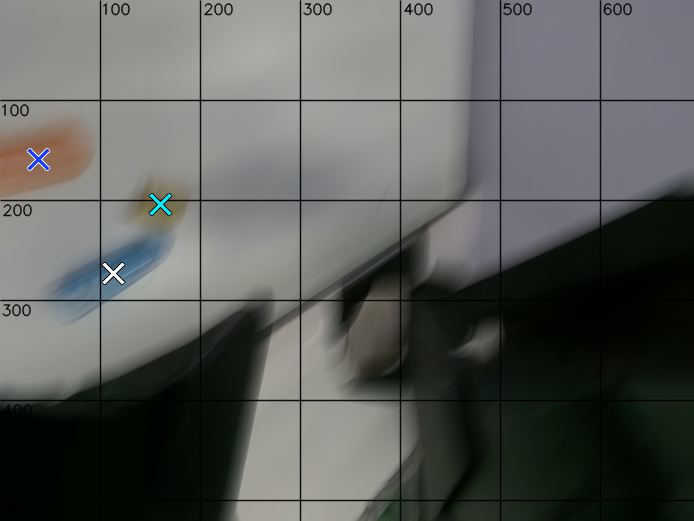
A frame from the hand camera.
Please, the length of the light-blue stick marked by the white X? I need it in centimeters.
8.5 centimetres

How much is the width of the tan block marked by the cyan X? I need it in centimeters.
2.3 centimetres

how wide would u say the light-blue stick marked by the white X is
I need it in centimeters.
2.8 centimetres

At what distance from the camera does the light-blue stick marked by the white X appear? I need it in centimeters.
31.6 centimetres

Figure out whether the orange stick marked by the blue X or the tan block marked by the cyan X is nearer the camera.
the orange stick

